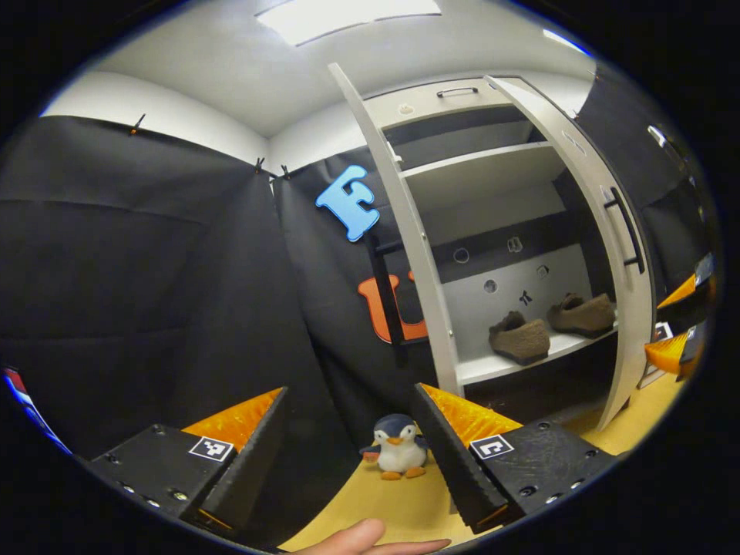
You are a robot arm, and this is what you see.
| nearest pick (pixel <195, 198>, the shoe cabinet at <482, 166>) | shoe cabinet at <482, 166> |
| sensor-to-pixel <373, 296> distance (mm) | 958 |
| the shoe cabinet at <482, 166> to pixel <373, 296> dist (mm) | 667 |
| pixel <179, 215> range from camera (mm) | 528 |
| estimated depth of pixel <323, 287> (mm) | 953 |
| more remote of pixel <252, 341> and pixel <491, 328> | pixel <252, 341> |
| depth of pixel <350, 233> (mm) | 985 |
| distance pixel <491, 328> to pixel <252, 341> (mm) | 664 |
